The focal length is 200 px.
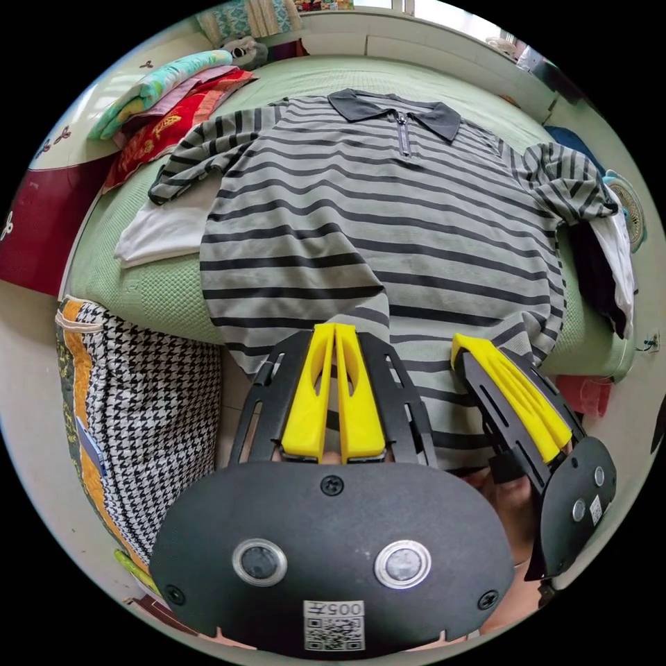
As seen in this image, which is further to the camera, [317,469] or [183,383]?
[183,383]

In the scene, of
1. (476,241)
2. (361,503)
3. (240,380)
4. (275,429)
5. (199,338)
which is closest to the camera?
(361,503)

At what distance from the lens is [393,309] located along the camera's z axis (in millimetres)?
196

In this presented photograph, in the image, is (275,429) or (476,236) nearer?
(275,429)

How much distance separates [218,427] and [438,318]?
0.754m

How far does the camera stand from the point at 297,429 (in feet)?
0.223

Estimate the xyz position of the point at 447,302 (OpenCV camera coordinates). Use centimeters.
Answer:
(12.3, -4.0, 19.1)

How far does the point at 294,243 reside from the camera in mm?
197

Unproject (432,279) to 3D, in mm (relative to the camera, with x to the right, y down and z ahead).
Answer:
(105, -64, 191)

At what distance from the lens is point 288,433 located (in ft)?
0.219

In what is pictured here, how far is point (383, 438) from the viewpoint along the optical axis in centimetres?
6.6

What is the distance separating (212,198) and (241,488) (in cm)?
32.3

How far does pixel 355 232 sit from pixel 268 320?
5.29 inches

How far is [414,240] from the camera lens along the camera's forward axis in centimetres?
19.4

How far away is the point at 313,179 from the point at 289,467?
11.28 inches

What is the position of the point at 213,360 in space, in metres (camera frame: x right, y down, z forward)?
(-0.383, 0.067, 0.545)

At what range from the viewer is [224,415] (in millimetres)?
618

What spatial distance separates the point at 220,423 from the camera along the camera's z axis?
61.5 centimetres

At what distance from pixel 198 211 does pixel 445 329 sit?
35.6 centimetres

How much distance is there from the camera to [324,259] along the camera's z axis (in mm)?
192

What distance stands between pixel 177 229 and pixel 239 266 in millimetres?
142

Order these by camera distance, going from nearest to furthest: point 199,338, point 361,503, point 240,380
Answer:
point 361,503 < point 199,338 < point 240,380

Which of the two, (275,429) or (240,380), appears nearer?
(275,429)
